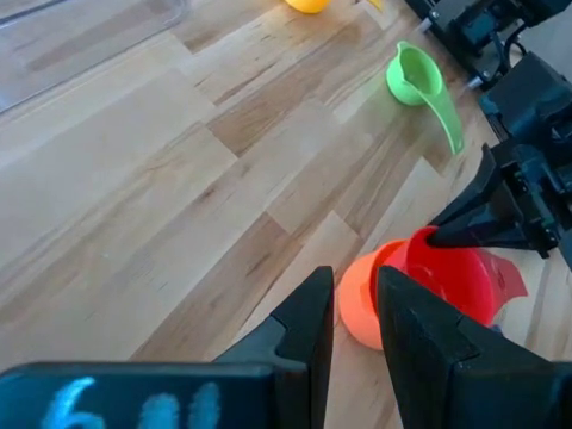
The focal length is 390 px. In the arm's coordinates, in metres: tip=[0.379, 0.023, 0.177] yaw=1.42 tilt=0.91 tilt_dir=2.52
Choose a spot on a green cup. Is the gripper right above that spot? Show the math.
Green cup: pixel (412, 75)
Going straight down, the gripper lands at: (199, 348)
Offset right in the picture ≈ 0.197 m
Offset up in the picture ≈ 0.309 m
Picture right, in the arm's axes = (cos(yaw), sin(yaw)) = (cos(1.42), sin(1.42)) = (0.150, 0.989)
Picture up, in the arm's axes = (-sin(yaw), cos(yaw)) = (-0.989, 0.150)
Move = offset right × picture right + offset up × picture up = 0.197 × (0.150, 0.989) + 0.309 × (-0.989, 0.150) = (-0.276, 0.241) m
Goal = tip + move = (0.379, 0.023) + (-0.276, 0.241) = (0.103, 0.264) m
Length of the move = √((-0.276)² + 0.241²) = 0.366 m
Lined up (within 0.02 m)? 0.366 ≥ 0.02, so no
